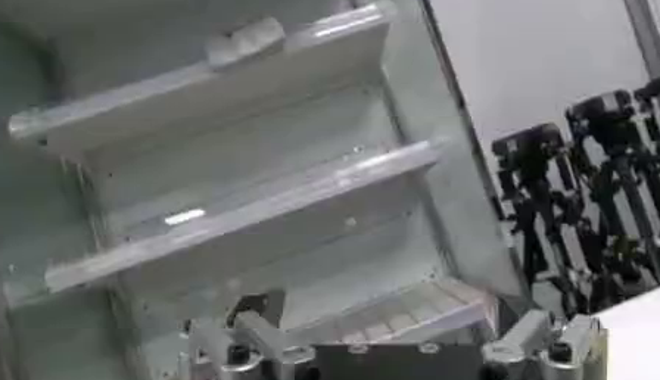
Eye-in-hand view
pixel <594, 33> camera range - 5.7 ft
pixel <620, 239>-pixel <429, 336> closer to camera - Pixel <429, 336>
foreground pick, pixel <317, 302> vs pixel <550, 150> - Pixel <550, 150>
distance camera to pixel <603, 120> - 4.2 ft
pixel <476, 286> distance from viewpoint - 3.9 ft
